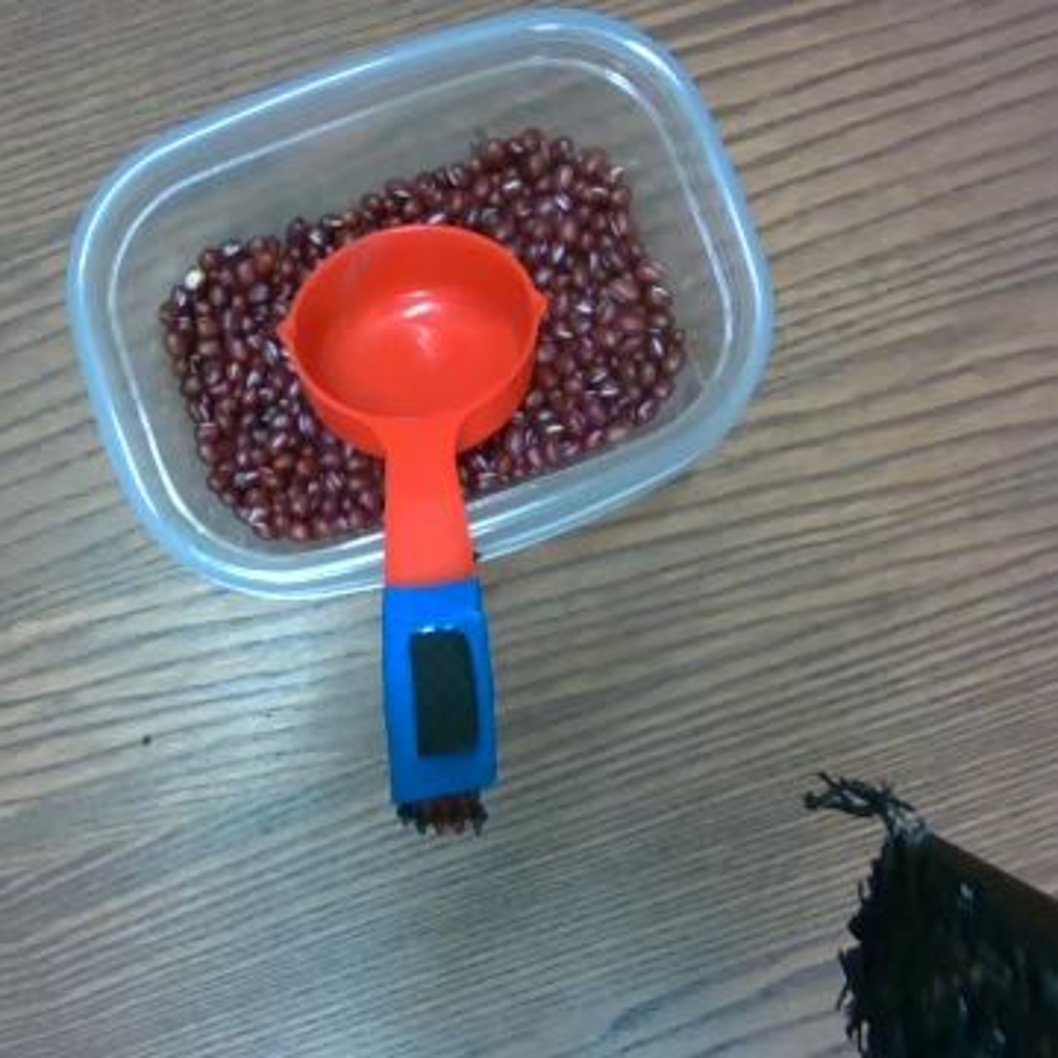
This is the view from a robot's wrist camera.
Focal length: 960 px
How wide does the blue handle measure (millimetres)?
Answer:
I'd say 22 mm.
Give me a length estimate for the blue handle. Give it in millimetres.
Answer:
43 mm.
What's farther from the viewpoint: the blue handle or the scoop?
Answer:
The scoop, by depth.
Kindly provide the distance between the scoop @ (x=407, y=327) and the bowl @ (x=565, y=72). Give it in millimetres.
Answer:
It comes to 76 mm.
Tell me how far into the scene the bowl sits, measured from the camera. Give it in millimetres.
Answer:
I'd estimate 234 mm.
